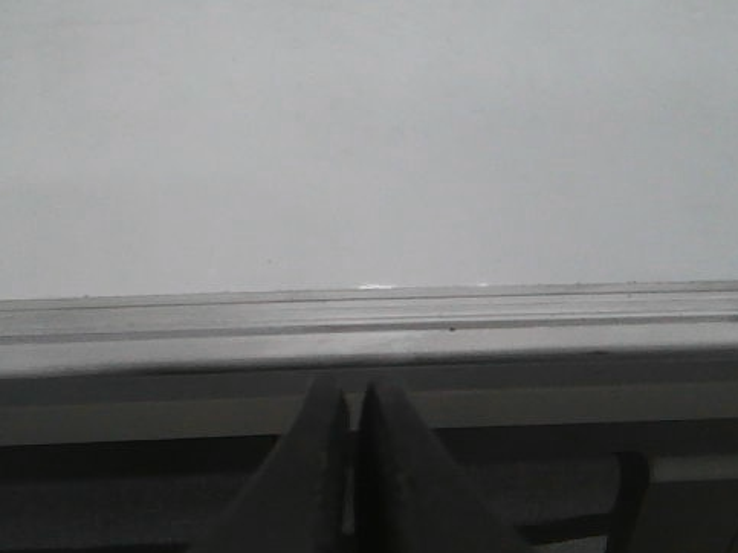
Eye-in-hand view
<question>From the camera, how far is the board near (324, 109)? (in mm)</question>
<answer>Roughly 193 millimetres from the viewpoint.</answer>
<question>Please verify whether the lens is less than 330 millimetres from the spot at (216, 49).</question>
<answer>yes</answer>
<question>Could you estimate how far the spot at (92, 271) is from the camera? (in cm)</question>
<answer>About 19.0 centimetres from the camera.</answer>
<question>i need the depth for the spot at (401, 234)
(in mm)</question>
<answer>194 millimetres or so.</answer>
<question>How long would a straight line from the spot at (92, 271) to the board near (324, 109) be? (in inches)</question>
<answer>That's roughly 2.8 inches.</answer>
